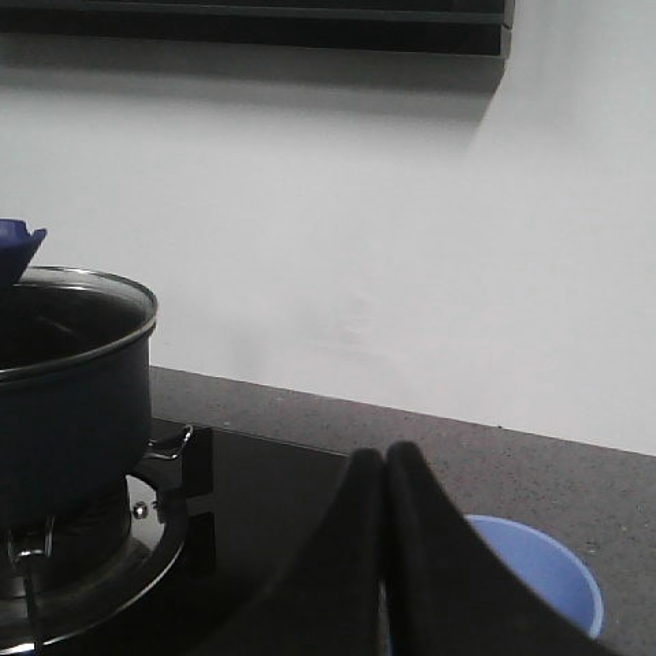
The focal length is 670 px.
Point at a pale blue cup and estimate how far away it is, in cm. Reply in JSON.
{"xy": [547, 581], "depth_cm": 27.9}
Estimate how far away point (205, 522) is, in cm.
43.5
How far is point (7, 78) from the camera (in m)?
0.615
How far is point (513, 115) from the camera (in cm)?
51.4
